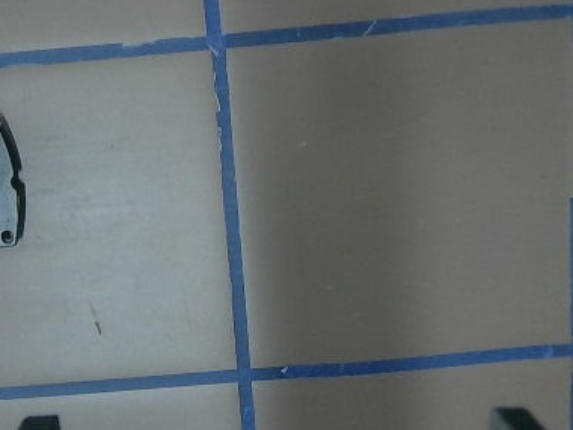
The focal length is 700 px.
The photo places the point at (536, 414) at a depth of 542mm.
Relative to the camera, the point at (85, 305) sits at a depth of 496mm.
The vector from the point at (536, 414) to the point at (483, 249) has a length of 133mm.
Between the point at (251, 301) and the point at (308, 136), the distance is 124mm.
A straight line from the point at (353, 80) to the point at (329, 116) would be 29mm long.
In this image, the depth of the point at (308, 136) is roughly 482mm.
